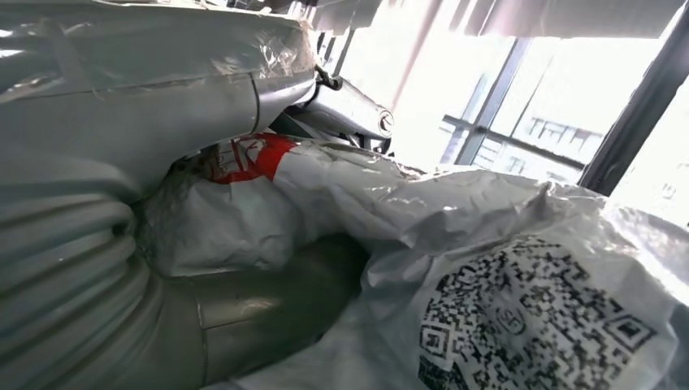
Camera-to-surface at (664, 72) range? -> Estimated at 2.14 m.
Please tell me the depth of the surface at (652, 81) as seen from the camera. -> It's 2.18 m away.
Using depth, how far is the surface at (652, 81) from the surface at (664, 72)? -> Close to 0.07 m.
